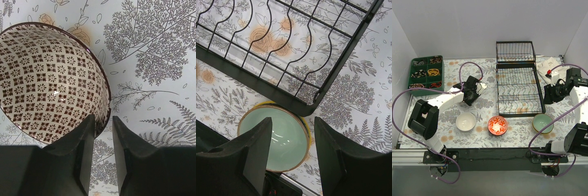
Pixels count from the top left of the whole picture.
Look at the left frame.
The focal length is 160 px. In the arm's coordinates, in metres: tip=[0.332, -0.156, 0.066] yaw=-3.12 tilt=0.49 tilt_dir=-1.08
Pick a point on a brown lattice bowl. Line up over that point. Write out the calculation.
Brown lattice bowl: at (46, 81)
Spot straight below the gripper: (103, 118)
Offset right in the picture ~ -0.070 m
Offset up in the picture ~ 0.023 m
Picture right, in the arm's axes = (cos(yaw), sin(yaw)) = (cos(-3.12), sin(-3.12)) = (-1.000, -0.022)
Picture up, in the arm's axes = (-sin(yaw), cos(yaw)) = (0.022, -1.000)
Move = offset right * picture right + offset up * picture up = -0.070 * (-1.000, -0.022) + 0.023 * (0.022, -1.000) = (0.071, -0.021) m
New position = tip + move = (0.332, -0.156) + (0.071, -0.021) = (0.403, -0.177) m
Length of the move = sqrt(0.071**2 + (-0.021)**2) = 0.074 m
Lined up to begin with (within 0.02 m)? 0.074 >= 0.02, so no
